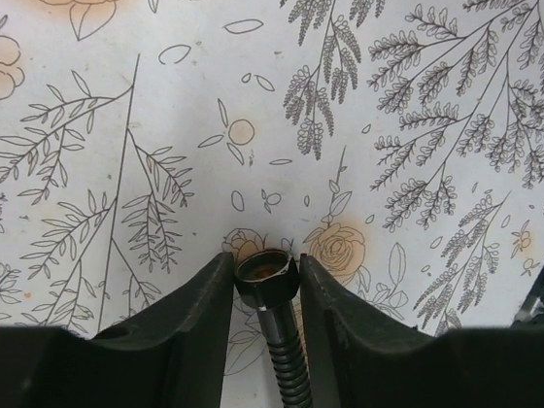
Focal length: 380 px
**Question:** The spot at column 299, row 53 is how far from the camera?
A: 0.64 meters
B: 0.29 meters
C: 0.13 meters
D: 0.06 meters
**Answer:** C

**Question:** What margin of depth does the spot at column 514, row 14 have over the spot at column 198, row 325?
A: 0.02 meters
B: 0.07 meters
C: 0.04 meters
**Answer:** B

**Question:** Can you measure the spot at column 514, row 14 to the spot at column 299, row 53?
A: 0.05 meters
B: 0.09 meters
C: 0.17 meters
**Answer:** B

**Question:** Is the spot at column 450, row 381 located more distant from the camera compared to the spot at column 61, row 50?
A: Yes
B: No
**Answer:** B

